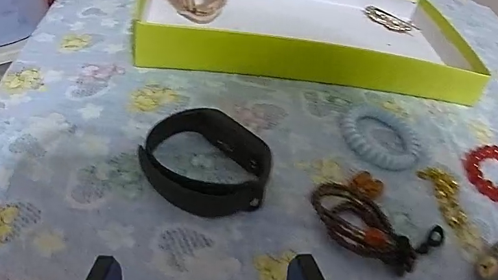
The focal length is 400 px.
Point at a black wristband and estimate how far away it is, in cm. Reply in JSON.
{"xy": [209, 199], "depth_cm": 17.5}
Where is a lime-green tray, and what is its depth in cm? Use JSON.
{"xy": [174, 47], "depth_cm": 24.5}
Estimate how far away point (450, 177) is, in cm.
21.4
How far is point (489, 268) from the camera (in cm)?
16.0
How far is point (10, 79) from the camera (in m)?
0.237
